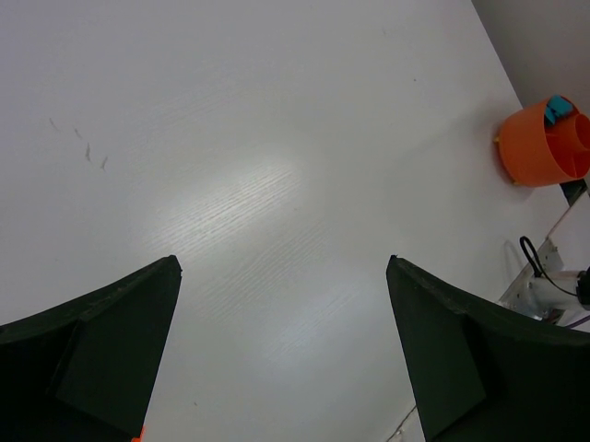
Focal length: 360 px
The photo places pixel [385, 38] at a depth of 575 millimetres.
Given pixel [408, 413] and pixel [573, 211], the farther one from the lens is pixel [573, 211].
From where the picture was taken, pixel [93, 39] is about 373 millimetres away.
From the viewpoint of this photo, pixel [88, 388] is 86 millimetres away.
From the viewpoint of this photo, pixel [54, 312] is 89 millimetres away.
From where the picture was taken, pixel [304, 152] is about 471 millimetres away.
